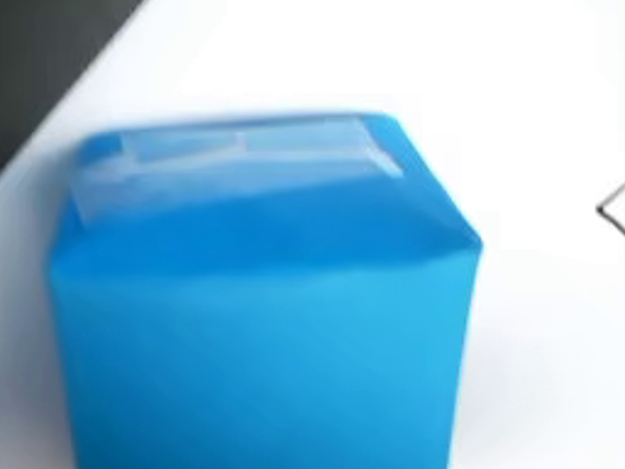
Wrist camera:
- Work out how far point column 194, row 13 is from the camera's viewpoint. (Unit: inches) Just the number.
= 5.7
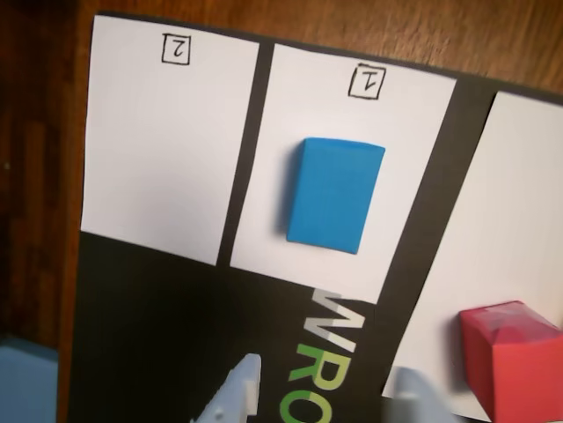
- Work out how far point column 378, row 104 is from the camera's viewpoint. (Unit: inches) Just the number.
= 7.8
